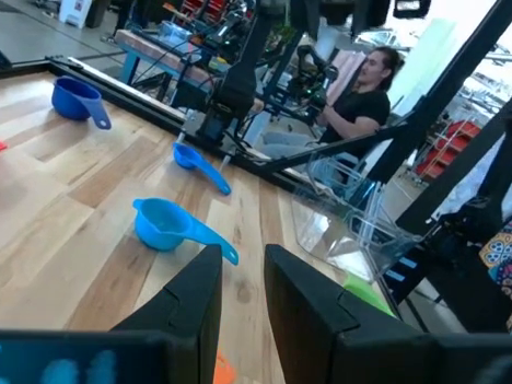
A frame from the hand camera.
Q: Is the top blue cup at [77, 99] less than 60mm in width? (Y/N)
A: N
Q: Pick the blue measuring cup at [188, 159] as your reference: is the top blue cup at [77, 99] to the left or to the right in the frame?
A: Left
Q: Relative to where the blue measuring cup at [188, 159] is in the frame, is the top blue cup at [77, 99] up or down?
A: Up
